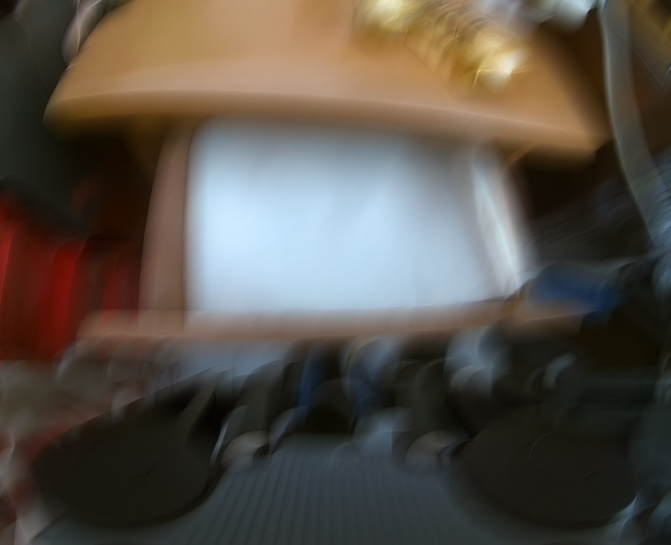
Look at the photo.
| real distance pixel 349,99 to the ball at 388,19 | 7 cm |
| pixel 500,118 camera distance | 17 cm |
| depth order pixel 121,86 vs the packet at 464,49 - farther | The packet at 464,49 |
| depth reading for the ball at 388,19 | 14 cm |
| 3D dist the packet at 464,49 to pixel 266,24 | 13 cm |
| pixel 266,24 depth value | 15 cm |
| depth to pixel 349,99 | 15 cm |
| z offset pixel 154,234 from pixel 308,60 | 3 cm |
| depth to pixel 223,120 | 16 cm |
